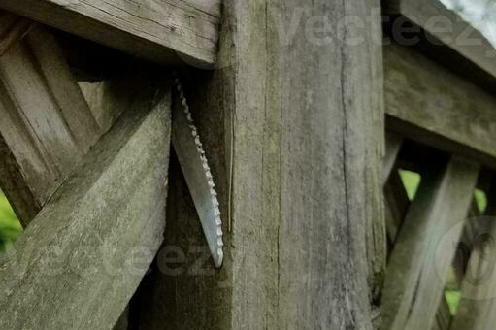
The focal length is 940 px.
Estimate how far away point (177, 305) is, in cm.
34.3
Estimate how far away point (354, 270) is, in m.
0.373
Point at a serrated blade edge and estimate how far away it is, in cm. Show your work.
Location: (196, 172)
Edge pixels: (175, 75), (221, 265)
Size in the image = √((221 − 175)² + (265 − 75)²) = 195 px
Real size ≈ 7.2 cm
Depth = focal length × real size / size in the image = 940 × 7.2 / 195 = 34.7 cm
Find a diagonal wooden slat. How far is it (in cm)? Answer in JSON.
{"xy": [41, 130], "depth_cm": 33.7}
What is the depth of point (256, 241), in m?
0.339
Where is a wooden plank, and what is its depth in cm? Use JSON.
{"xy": [421, 275], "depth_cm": 45.0}
